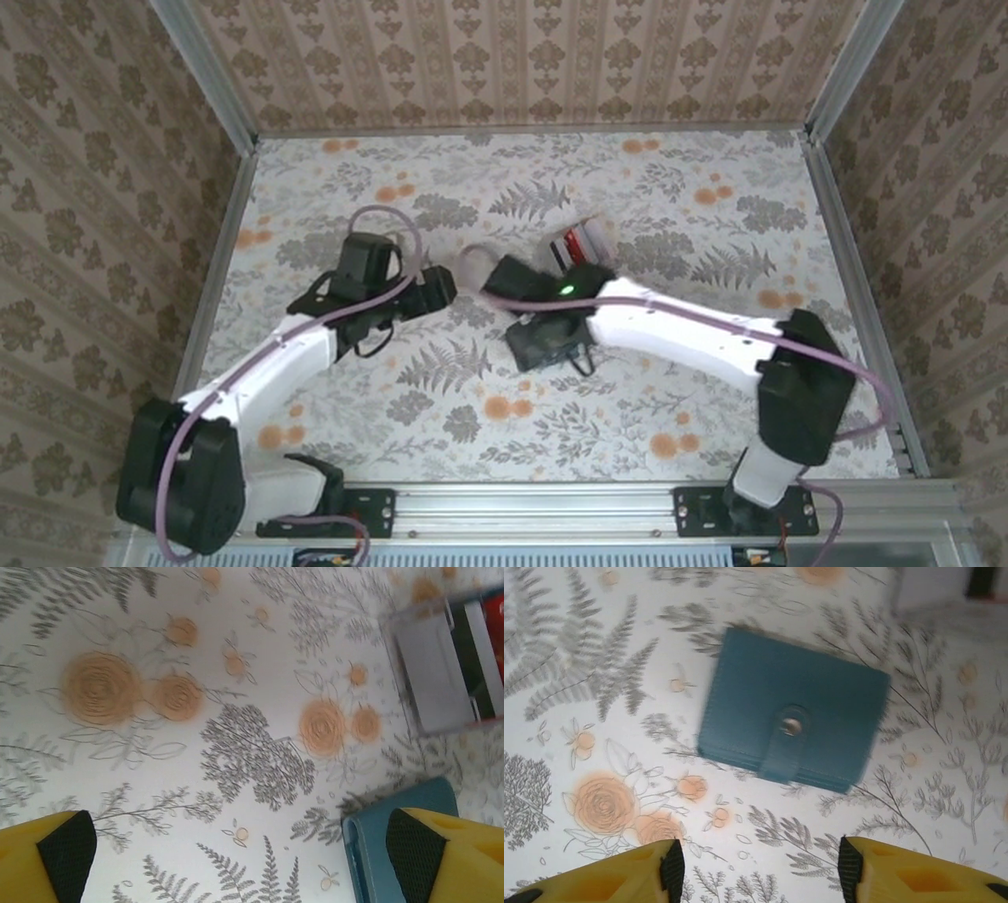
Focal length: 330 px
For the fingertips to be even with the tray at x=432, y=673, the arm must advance 6.7 inches.
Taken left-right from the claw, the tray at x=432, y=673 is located 5.9 inches right.
